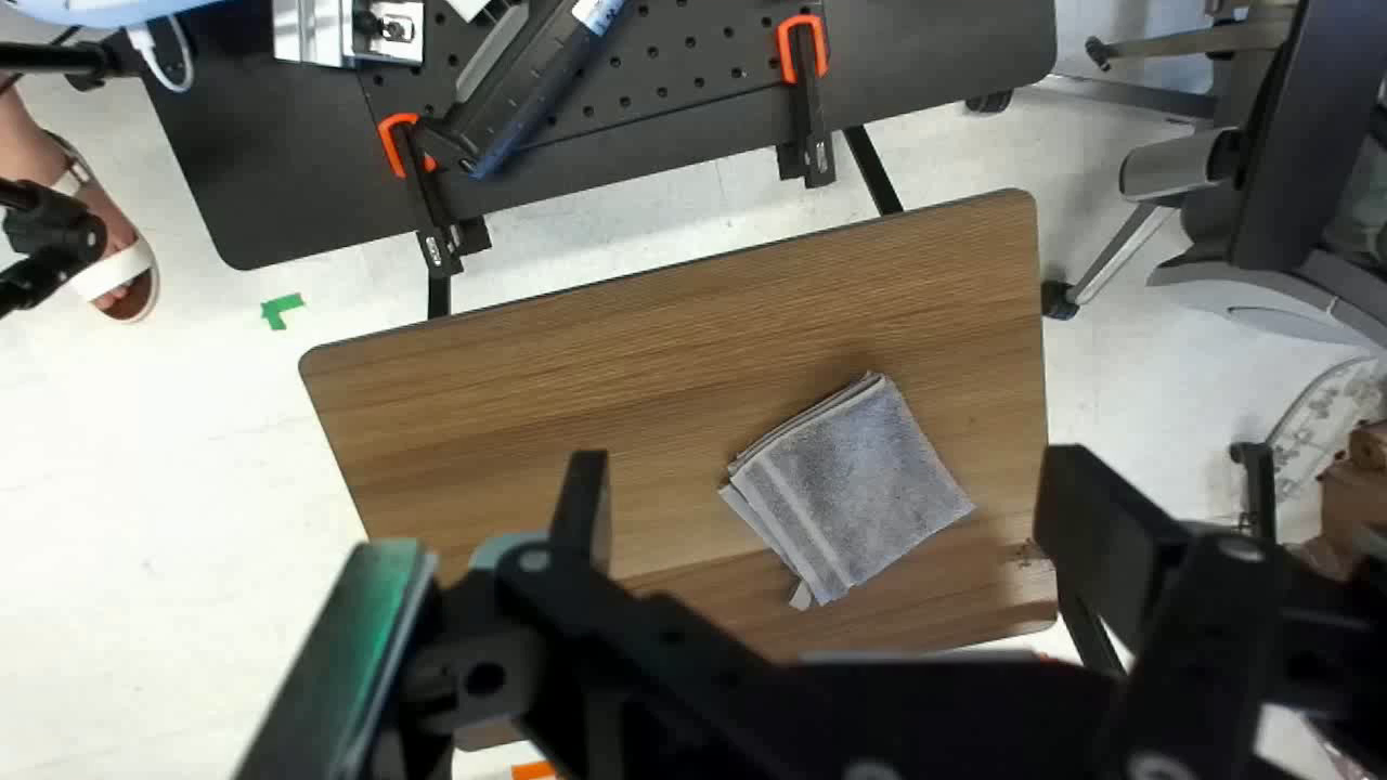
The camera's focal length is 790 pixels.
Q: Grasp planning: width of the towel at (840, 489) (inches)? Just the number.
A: 7.0
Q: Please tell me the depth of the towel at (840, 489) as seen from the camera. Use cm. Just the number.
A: 74.0
